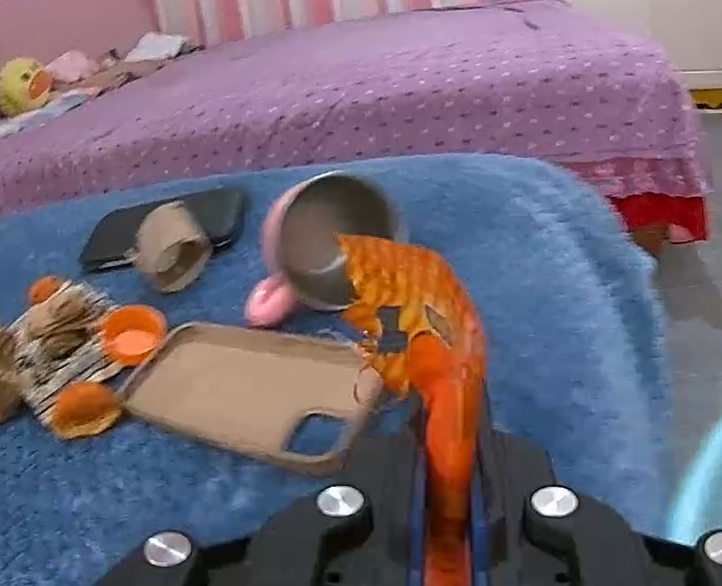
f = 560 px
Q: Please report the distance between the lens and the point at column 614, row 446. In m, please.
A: ~0.215 metres.
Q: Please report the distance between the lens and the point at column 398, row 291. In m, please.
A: ~0.129 metres.
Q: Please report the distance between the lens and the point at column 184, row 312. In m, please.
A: ~0.371 metres.
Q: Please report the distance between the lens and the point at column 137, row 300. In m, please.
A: ~0.397 metres.
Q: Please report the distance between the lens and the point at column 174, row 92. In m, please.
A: ~1.459 metres.
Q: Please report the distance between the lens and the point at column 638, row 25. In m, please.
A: ~1.955 metres.
